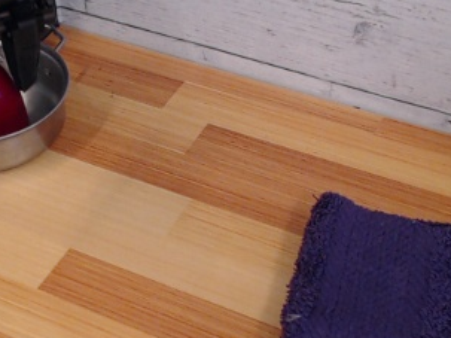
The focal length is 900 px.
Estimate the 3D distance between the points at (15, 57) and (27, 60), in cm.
0.7
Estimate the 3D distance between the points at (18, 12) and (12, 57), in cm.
3.5
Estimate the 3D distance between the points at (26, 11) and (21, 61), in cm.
2.9
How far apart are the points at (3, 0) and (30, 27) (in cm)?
2.1
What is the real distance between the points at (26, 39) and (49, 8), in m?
0.021
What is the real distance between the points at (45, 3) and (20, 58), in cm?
3.2
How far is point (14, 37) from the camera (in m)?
0.475
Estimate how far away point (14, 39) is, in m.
0.476
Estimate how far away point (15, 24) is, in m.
0.474
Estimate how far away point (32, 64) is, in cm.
49.6
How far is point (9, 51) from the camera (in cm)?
50.7
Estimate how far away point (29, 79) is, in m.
0.505
